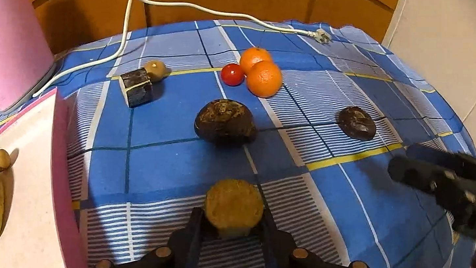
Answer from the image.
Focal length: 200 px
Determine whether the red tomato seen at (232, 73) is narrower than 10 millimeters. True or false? False
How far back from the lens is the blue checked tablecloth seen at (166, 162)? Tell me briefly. The blue checked tablecloth seen at (166, 162) sits about 146 millimeters away.
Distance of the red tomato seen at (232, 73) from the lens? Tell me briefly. It's roughly 201 millimeters from the lens.
